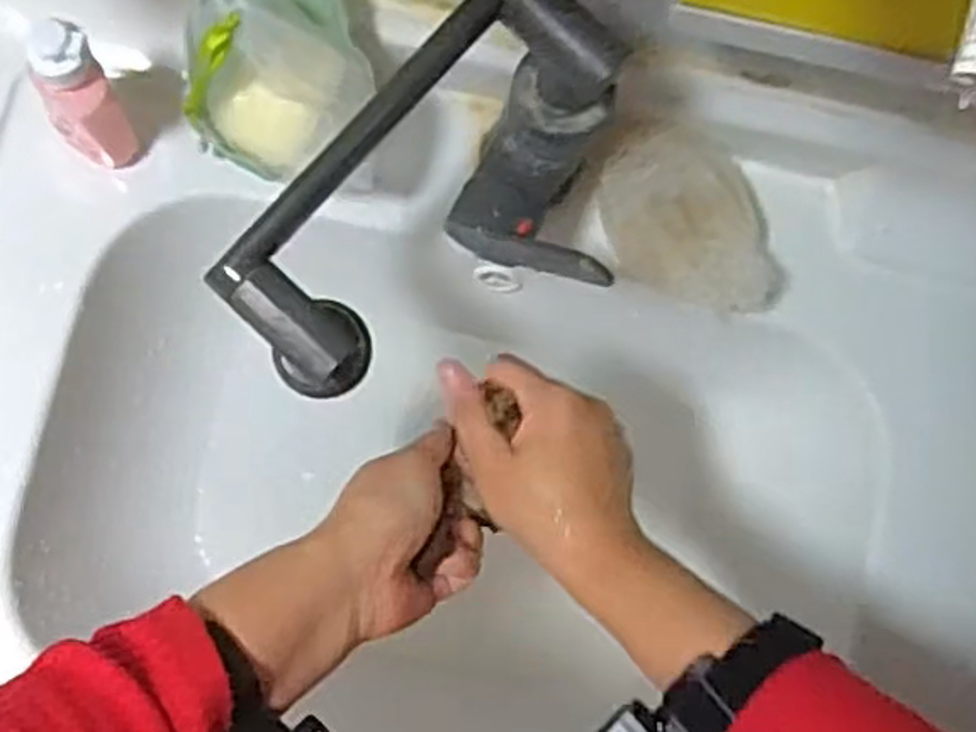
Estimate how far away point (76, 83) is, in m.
0.52
